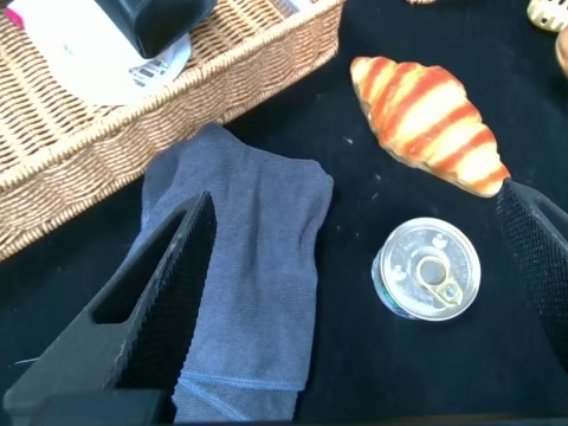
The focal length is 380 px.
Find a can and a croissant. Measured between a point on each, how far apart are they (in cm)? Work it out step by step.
Can: at (425, 265), depth ≈ 24.7 cm
Croissant: at (431, 130), depth ≈ 28.0 cm
Offset in the image plane ≈ 9.5 cm
Depth offset = 28.0 - 24.7 = 3.3 cm
Straight-line distance = sqrt(offset in the image plane^2 + depth offset^2) = sqrt(9.5^2 + 3.3^2) = 10.1 cm
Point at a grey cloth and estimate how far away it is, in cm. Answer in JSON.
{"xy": [241, 382], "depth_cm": 23.2}
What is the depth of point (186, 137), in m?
0.28
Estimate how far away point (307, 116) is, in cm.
31.1
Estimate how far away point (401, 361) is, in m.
0.26
